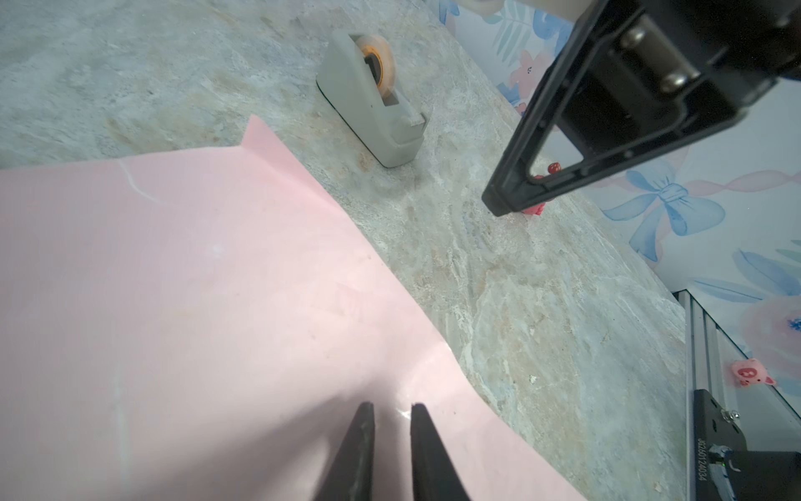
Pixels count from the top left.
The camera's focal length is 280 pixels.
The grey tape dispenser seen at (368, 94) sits 244 mm from the gripper's fingertips.
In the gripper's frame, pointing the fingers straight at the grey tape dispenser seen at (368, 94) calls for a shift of 24 mm to the left and 94 mm up.
